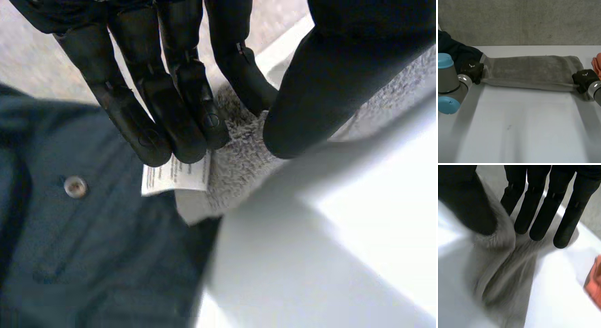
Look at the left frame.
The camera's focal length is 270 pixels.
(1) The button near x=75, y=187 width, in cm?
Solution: 1.6 cm
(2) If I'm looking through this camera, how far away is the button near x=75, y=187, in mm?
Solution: 202 mm
